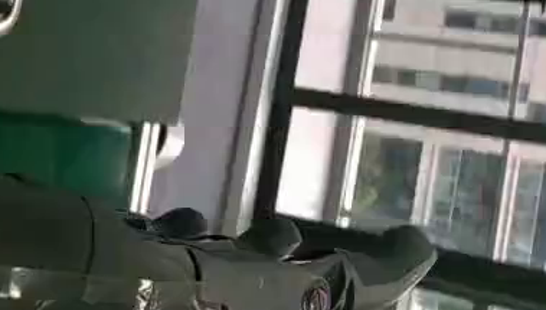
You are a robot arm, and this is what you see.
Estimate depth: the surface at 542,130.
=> 2.278 meters
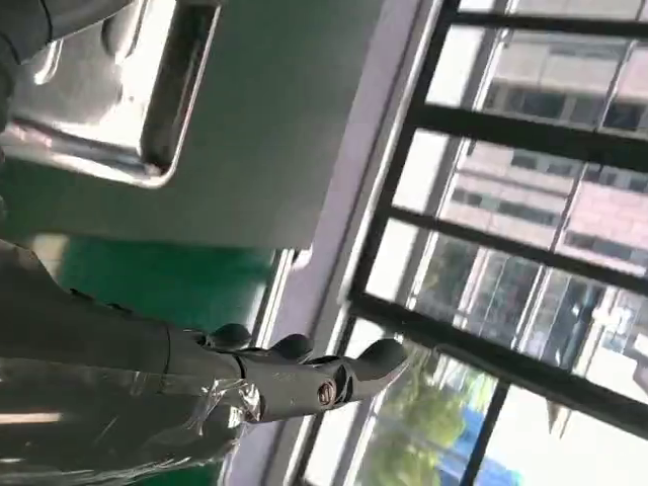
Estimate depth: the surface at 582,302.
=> 2.142 meters
